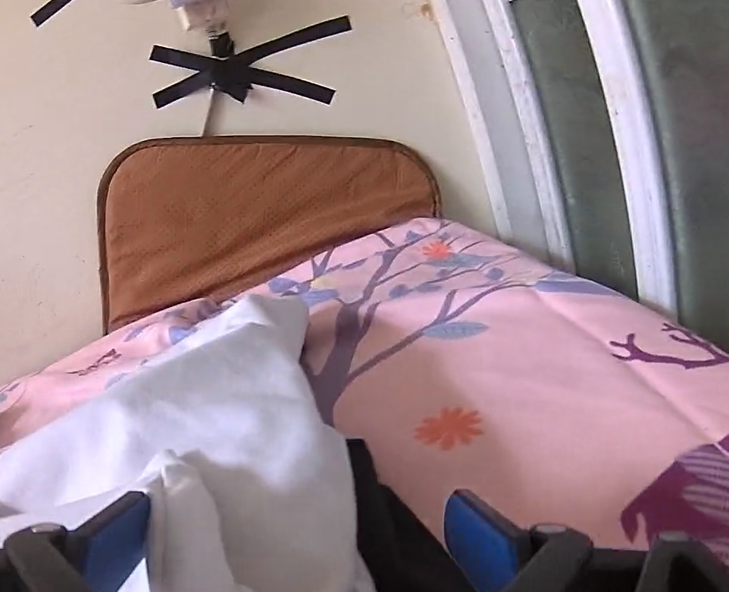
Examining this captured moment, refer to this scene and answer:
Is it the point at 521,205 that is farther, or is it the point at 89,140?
the point at 521,205

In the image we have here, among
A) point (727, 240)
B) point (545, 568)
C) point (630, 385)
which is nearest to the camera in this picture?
point (545, 568)

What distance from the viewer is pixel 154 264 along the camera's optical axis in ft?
1.956

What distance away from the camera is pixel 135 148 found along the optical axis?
1.855 ft

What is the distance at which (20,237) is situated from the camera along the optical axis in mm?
560

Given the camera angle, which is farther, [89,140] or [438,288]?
[89,140]

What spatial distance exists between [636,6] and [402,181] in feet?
1.170

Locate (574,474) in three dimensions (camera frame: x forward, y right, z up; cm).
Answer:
(24.5, 10.1, -8.1)

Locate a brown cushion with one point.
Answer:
[264, 212]

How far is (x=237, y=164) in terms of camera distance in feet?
1.946

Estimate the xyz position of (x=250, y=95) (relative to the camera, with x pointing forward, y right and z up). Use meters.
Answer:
(0.589, -0.120, 0.224)

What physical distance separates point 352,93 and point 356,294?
25.8 centimetres

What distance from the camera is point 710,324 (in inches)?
15.15

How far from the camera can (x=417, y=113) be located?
64.2cm

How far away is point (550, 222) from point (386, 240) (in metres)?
0.202

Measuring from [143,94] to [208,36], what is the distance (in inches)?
3.74

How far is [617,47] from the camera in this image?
35.8 centimetres

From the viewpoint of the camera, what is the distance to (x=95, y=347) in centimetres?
58.3
